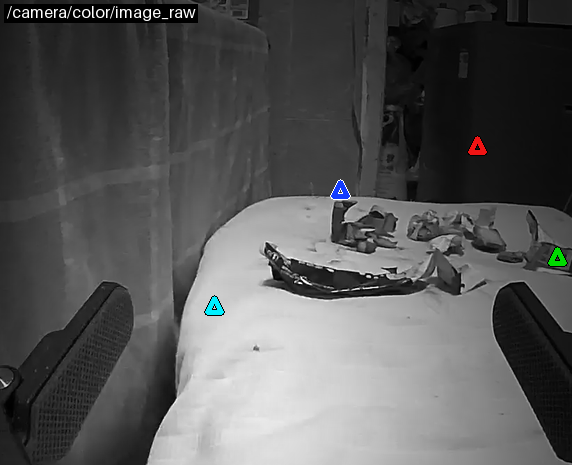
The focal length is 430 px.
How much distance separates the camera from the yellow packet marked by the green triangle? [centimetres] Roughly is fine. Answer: 35 cm.
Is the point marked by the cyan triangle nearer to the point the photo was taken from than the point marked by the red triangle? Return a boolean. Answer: True
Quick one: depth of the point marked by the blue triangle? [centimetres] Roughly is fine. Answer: 96 cm.
